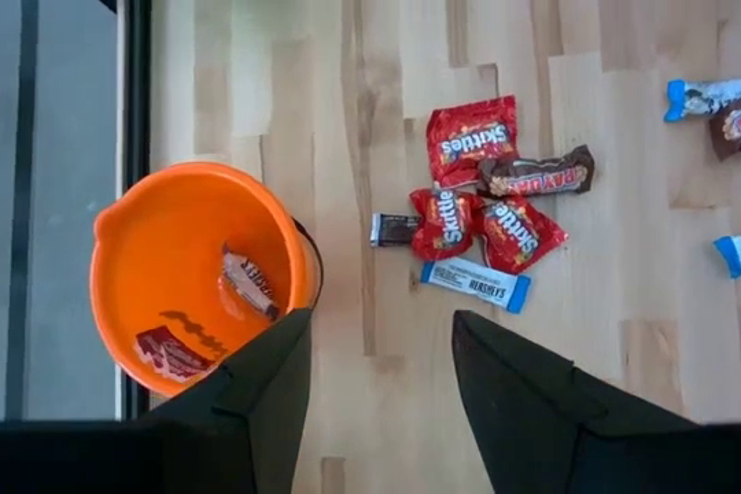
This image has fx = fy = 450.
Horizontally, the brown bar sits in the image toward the left.
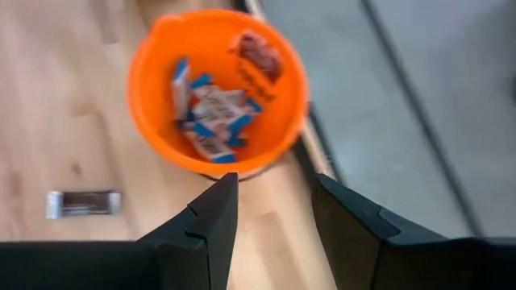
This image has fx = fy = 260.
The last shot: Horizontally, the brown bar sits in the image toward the left.
